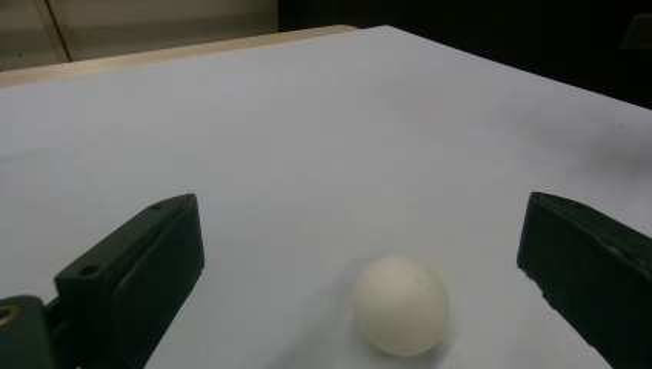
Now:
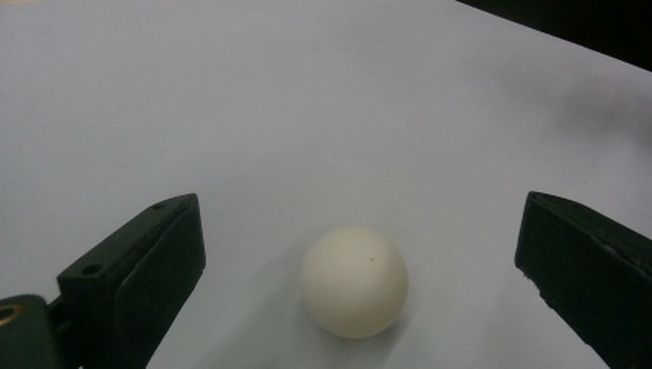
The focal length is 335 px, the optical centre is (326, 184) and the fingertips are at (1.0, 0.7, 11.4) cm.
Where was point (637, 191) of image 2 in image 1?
out of view
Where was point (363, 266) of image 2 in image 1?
[409, 287]
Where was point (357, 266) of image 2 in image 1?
[404, 288]
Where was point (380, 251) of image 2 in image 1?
[424, 276]
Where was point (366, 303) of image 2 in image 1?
[414, 321]
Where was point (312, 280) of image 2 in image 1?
[365, 300]
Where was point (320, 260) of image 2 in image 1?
[371, 283]
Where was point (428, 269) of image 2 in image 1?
[465, 300]
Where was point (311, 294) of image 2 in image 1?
[363, 312]
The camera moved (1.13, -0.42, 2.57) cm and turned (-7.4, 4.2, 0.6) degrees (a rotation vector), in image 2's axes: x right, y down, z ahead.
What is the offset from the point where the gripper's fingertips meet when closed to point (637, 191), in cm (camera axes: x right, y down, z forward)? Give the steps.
In image 1: out of view, so can't triangulate
Depth by eye ≈ 22.6 cm
Right of the camera ≈ 21.2 cm
Down from the camera ≈ 0.4 cm
Offset = (right, down, depth) - fingertips = (21.2, 0.4, 22.6) - (1.0, 0.7, 11.4) = (20.2, -0.3, 11.2) cm
If I closed now, would that point be between the fingertips? no
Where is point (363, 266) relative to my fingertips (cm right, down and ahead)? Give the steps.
In image 1: (409, 287)
Lens distortion: small
With the camera's turn undone = (409, 287) rotated by (7.4, -4.2, -0.6) degrees = (382, 239)
Disparity in y = 239 - 266 = -27 px
Pixels from centre = 239 - 184 = 55 px
Depth = (focal length × move down - pixels from centre × move ahead) / disparity = (335 × (-0.42) - 55 × 2.57) / (-27) = (-140.7 - 141.35) / (-27) = -282.05 / (-27) = 10.4 cm
Right of the camera = (x - centre x) × depth / focal length = (363 - 326) × 10.4 / 335 = 1.1 cm
Down from the camera = (y - centre y) × depth / focal length = (266 - 184) × 10.4 / 335 = 2.5 cm
Offset = (right, down, depth) - fingertips = (1.1, 2.5, 10.4) - (1.0, 0.7, 11.4) = (0.1, 1.8, -1.0) cm
If I closed now, would that point be between the fingertips? maybe
